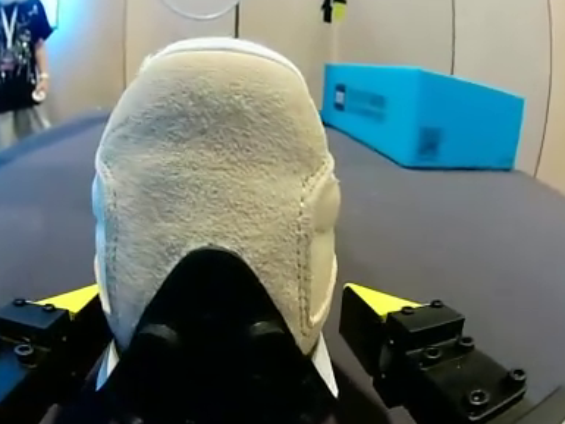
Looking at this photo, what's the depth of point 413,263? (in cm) 21 centimeters
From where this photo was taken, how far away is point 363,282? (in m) 0.18 meters
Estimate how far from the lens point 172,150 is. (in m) 0.06 meters
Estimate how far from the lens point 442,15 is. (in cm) 152 centimeters
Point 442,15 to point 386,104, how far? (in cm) 177 centimeters
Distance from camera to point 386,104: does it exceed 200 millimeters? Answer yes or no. yes
